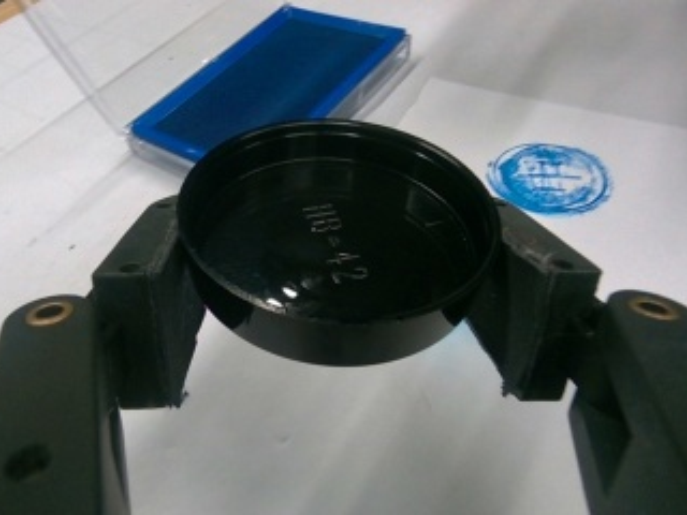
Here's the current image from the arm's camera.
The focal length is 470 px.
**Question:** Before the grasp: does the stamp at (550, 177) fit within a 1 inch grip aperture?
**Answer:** no

